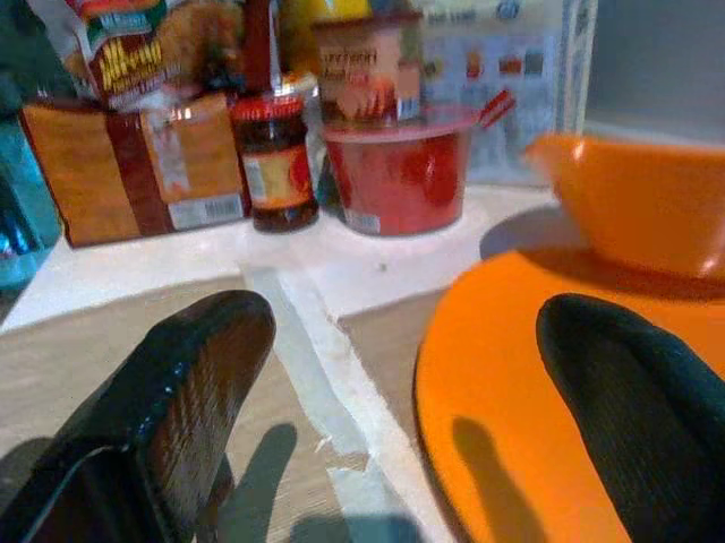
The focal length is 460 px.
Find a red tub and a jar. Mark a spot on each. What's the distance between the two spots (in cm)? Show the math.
Red tub: at (401, 174), depth ~ 35.1 cm
Jar: at (270, 129), depth ~ 37.4 cm
Gap across the image ~ 11.2 cm
Depth gap = 37.4 - 35.1 = 2.3 cm
Distance = sqrt(gap across the image**2 + depth gap**2) = sqrt(11.2**2 + 2.3**2) = 11.4 cm
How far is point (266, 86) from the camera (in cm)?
40.8
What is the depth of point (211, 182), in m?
0.42
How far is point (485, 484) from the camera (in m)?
0.16
